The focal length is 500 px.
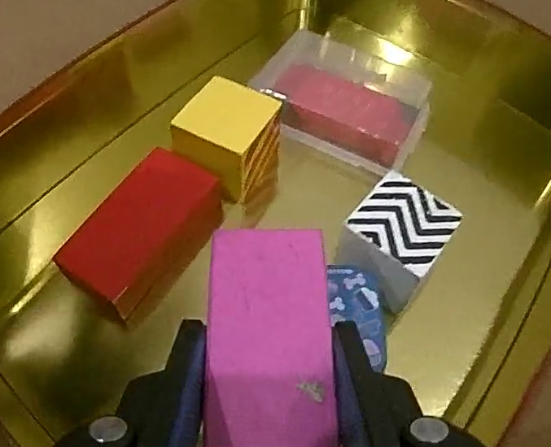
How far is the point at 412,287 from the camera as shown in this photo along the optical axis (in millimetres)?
150

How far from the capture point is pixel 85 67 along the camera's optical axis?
180 millimetres

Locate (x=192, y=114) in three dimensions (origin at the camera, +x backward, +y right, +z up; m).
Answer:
(-0.180, -0.031, 0.041)

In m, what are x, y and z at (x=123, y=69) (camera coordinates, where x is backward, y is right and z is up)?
(-0.195, -0.064, 0.064)

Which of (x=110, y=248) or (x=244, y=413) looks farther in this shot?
(x=110, y=248)

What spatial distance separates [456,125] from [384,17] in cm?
6.9

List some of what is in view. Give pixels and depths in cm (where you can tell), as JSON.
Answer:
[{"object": "clear case", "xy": [353, 107]}, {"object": "pink block", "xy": [268, 339], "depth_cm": 11.4}, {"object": "red block", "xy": [137, 237], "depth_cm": 17.0}, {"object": "yellow cube", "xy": [227, 136], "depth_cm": 17.5}, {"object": "zigzag-patterned cube", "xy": [402, 229], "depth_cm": 15.1}]

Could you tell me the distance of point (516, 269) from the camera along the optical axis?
0.179 metres

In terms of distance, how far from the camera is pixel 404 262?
146mm

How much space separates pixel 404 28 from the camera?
0.766 feet

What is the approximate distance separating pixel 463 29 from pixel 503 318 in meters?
0.136

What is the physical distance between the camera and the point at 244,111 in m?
0.180

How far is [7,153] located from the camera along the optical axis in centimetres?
17.3

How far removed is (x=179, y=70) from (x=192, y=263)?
93 millimetres

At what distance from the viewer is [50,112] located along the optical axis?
0.590 feet

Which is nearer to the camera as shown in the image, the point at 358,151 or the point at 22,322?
the point at 22,322

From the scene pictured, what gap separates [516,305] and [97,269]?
0.501ft
